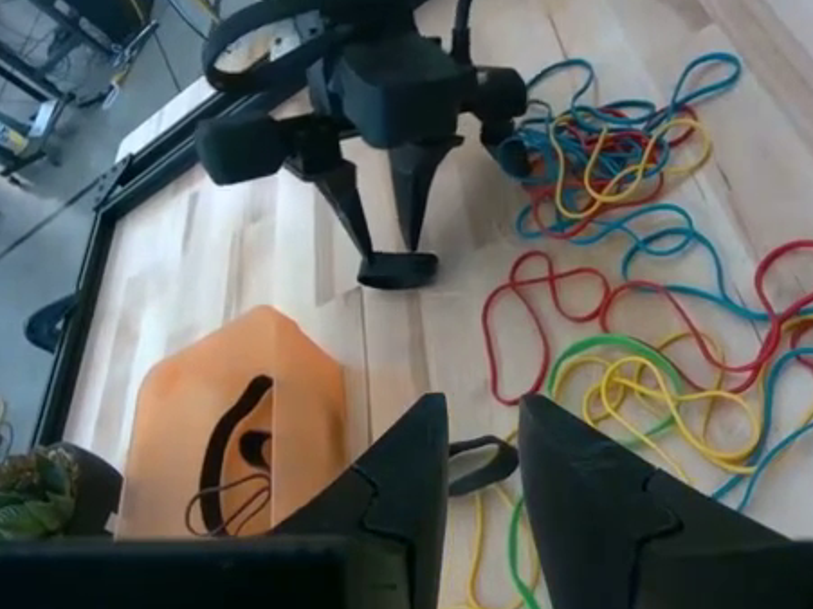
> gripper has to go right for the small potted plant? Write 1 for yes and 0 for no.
0
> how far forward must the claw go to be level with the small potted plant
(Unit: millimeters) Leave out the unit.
213
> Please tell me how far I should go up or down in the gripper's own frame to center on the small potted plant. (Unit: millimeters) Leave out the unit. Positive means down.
+182
